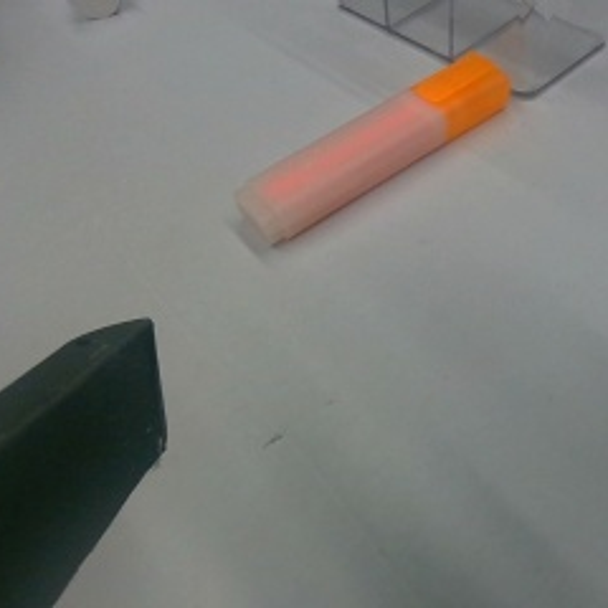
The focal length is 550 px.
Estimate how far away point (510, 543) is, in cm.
13.3
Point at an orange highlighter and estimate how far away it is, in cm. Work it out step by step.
Position in the image: (307, 186)
Edges: (358, 117), (392, 174)
Apparent span = √((392 - 358)² + (174 - 117)²) = 66 px
True span ≈ 2.5 cm
Depth = focal length · true span / apparent span = 550 · 2.5 / 66 = 20.8 cm
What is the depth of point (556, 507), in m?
0.137
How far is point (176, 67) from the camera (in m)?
0.266
